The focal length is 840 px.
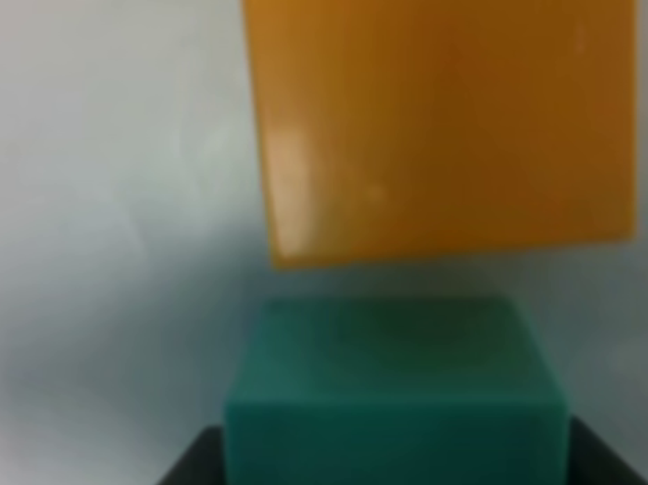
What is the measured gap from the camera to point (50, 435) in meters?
0.157

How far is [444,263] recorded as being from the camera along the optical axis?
0.147 metres

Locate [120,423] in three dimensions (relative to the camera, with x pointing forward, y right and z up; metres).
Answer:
(0.155, -0.037, -0.033)

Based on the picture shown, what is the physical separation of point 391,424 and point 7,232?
0.082 m

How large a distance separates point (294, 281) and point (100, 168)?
0.038 metres

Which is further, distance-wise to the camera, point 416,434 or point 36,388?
point 36,388

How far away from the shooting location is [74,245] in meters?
0.149

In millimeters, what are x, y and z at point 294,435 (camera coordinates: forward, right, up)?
(105, -4, -24)

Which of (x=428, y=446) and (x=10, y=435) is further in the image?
(x=10, y=435)

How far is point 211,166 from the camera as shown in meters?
0.144

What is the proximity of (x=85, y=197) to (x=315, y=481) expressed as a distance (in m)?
0.069

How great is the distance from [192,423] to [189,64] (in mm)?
64

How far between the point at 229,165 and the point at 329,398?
5.4 cm

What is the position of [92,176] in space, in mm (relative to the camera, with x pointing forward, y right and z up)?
(146, -39, 11)

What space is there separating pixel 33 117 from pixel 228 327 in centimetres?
4.8

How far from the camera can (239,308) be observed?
5.88 inches

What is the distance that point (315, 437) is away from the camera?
0.343ft

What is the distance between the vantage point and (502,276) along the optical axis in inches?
5.75

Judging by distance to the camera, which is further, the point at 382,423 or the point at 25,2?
the point at 25,2

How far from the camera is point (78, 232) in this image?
0.487 feet

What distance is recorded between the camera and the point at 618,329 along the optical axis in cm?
14.6
